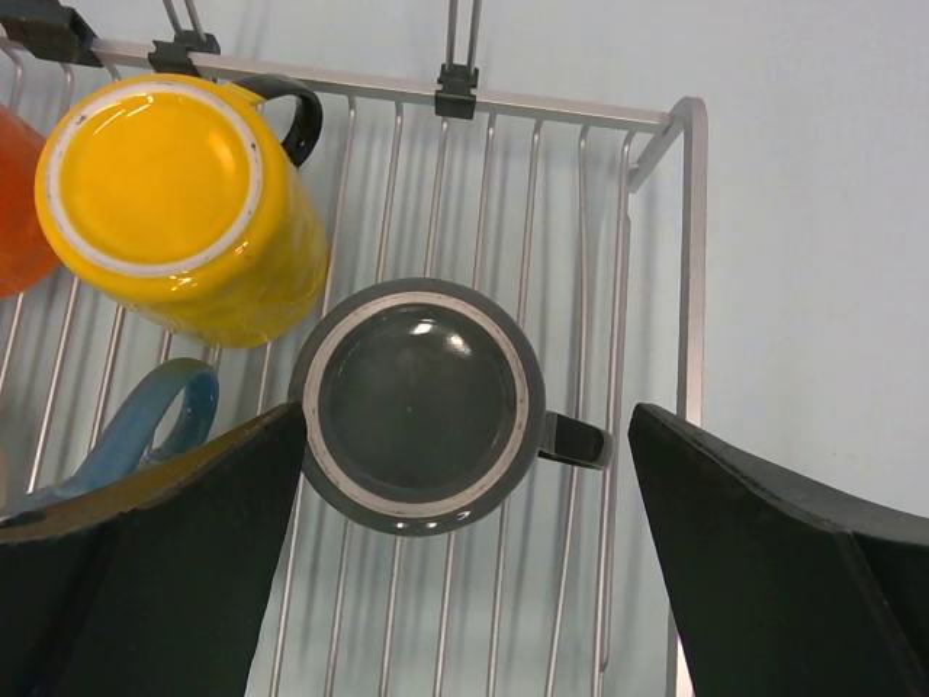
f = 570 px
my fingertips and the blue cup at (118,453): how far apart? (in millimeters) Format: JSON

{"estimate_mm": 116}

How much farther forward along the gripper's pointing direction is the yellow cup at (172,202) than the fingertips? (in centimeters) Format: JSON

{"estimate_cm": 7.6}

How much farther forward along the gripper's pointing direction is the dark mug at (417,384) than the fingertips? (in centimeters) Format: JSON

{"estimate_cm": 2.5}

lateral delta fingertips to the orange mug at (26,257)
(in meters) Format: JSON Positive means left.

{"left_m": 0.192}

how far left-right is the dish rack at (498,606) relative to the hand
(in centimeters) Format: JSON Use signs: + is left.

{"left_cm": -1.5}

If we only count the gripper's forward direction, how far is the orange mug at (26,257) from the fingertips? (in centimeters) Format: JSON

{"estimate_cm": 10.4}

